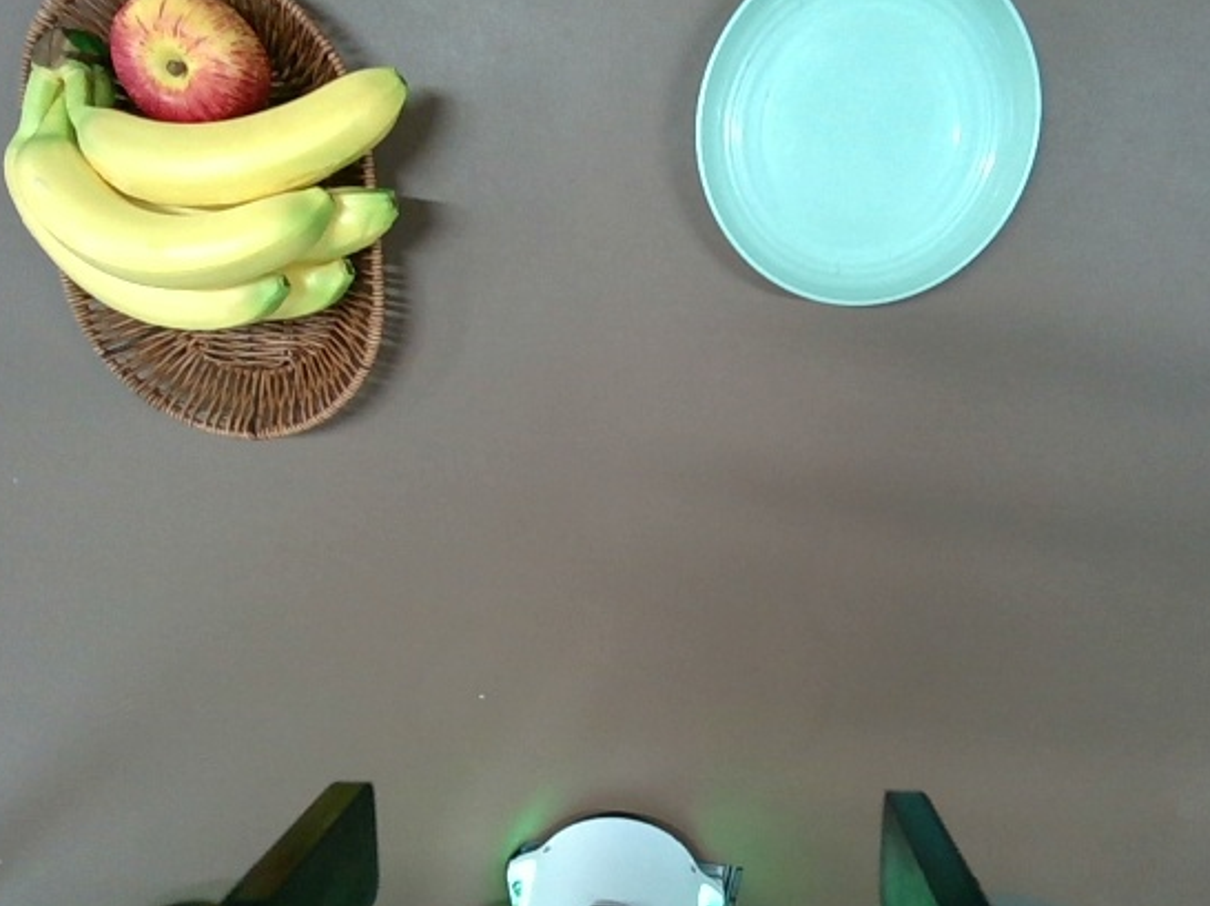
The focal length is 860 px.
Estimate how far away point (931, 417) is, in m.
0.58
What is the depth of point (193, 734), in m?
0.71
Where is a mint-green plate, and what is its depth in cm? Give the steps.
Pixel: (872, 100)
Edge pixels: (696, 139), (1036, 139)
Span in pixels = 1036 - 696 = 340 px
Physical span ≈ 19.8 cm
Distance from the camera = focal length × physical span / span in pixels = 860 × 19.8 / 340 = 50.1 cm
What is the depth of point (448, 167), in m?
0.53
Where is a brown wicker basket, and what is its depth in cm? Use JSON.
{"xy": [262, 382], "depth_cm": 57.5}
